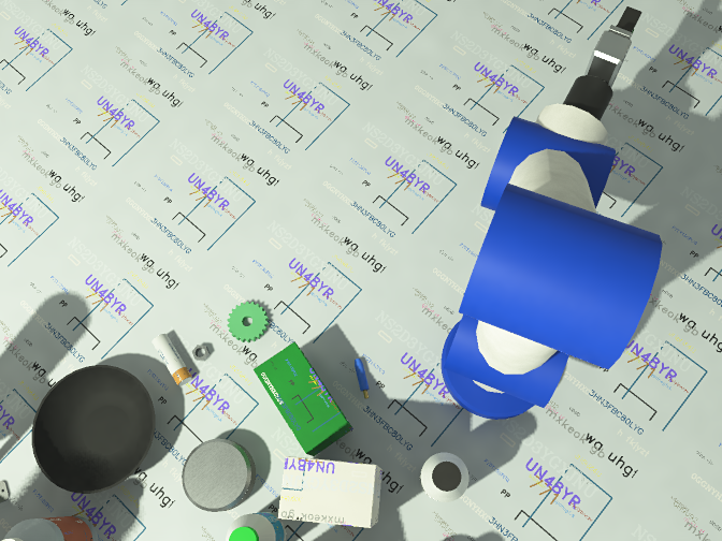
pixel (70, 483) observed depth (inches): 33.1
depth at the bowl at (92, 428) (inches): 35.0
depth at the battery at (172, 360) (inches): 35.1
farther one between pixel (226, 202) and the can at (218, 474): pixel (226, 202)
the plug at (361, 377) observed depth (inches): 34.6
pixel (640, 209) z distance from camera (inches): 36.7
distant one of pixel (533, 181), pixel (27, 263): pixel (27, 263)
